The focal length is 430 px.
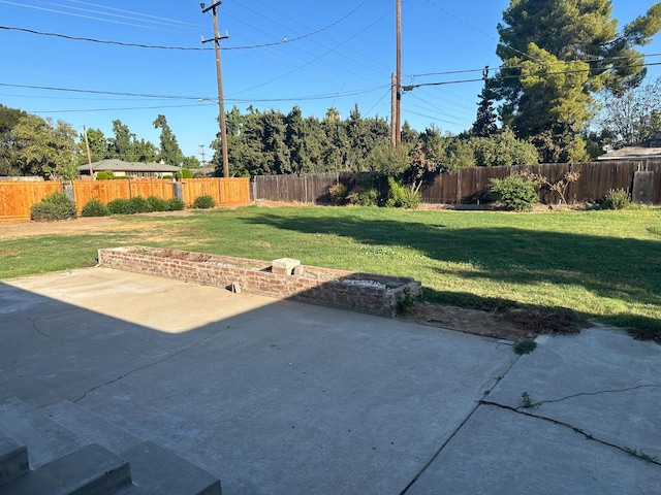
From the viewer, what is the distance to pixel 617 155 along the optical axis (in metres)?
22.8

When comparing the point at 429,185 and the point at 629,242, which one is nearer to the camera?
the point at 629,242

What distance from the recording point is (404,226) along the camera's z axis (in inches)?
570

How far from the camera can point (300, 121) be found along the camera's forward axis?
126 feet

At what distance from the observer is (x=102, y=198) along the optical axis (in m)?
22.8

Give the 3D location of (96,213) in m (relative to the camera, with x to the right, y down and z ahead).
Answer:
(-11.62, -1.67, 21.61)

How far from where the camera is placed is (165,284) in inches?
282

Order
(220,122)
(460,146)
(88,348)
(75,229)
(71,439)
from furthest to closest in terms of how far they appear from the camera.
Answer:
(220,122) → (460,146) → (75,229) → (88,348) → (71,439)

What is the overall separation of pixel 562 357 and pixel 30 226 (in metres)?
20.6

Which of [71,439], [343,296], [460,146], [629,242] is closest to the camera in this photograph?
[71,439]

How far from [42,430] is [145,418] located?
0.74 m

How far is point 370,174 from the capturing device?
2439cm

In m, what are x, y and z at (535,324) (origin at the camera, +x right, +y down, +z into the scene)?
(2.21, 0.83, 4.68)

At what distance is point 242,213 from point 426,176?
9.77 meters

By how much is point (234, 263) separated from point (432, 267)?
140 inches

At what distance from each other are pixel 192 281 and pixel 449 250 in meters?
5.51

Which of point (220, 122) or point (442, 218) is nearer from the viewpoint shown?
point (442, 218)

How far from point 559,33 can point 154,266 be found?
30154 millimetres

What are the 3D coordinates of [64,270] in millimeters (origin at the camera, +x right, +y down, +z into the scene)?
(-5241, 458, 8570)

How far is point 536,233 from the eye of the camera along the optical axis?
1183cm

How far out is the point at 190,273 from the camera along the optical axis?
23.8ft

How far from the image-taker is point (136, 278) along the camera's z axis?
301 inches

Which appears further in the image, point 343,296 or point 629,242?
point 629,242
